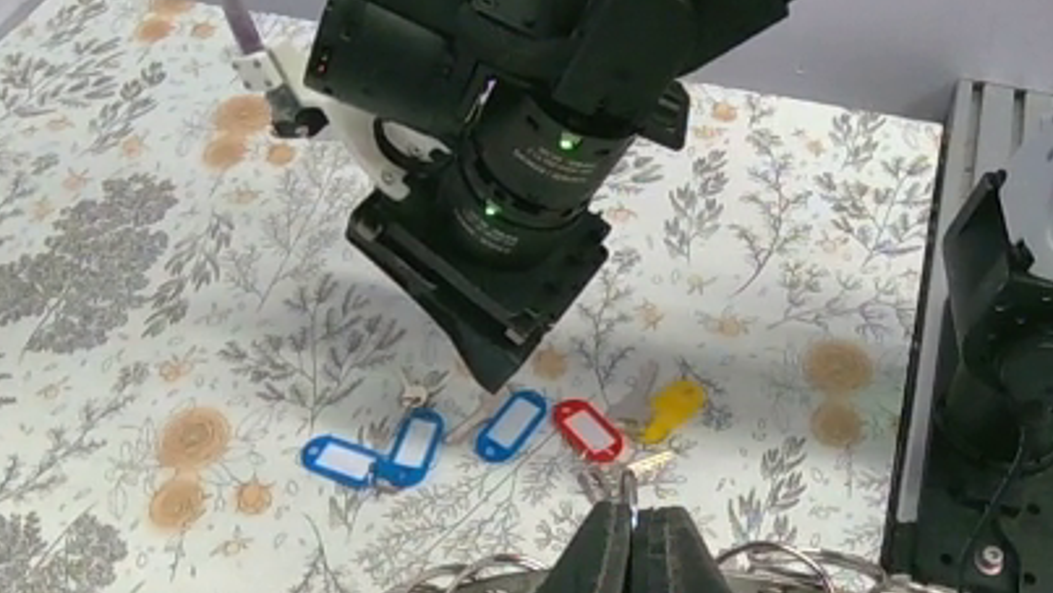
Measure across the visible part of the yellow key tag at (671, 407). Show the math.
True size ≈ 4.4 cm
Endpoints: (640, 433), (700, 386)
Apparent size = √((700 - 640)² + (433 - 386)²) = 76 px
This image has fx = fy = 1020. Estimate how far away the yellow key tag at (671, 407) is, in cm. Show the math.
Depth = focal length × true size / apparent size = 1020 × 4.4 / 76 = 59.1 cm
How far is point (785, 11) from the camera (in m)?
0.319
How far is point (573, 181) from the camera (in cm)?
38.8
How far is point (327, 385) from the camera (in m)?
0.567
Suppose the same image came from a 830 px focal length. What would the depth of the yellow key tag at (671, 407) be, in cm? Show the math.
Depth = focal length × true size / apparent size = 830 × 4.4 / 76 = 48.1 cm
